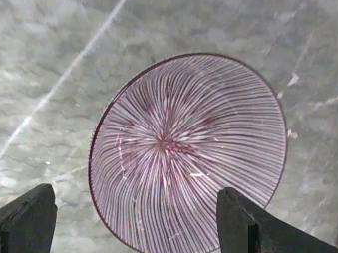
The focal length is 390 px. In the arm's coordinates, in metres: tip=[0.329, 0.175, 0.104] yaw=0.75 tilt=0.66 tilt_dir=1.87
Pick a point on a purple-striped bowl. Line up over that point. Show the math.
Purple-striped bowl: at (188, 154)
Going straight down, the gripper lands at: (93, 128)
Offset right in the image ≈ 0.059 m
Offset up in the image ≈ -0.020 m
Image right, in the arm's axes = (cos(yaw), sin(yaw)) = (cos(0.75), sin(0.75)) = (0.732, 0.682)
Image up, in the arm's axes = (-sin(yaw), cos(yaw)) = (-0.682, 0.732)
Move = offset right * image right + offset up * image up = 0.059 * (0.732, 0.682) + (-0.020) * (-0.682, 0.732) = (0.057, 0.026) m
Target = tip + move = (0.329, 0.175) + (0.057, 0.026) = (0.386, 0.201) m
Length of the move = sqrt(0.057^2 + 0.026^2) = 0.063 m
Lined up before moving (within 0.02 m)? 0.063 >= 0.02, so no
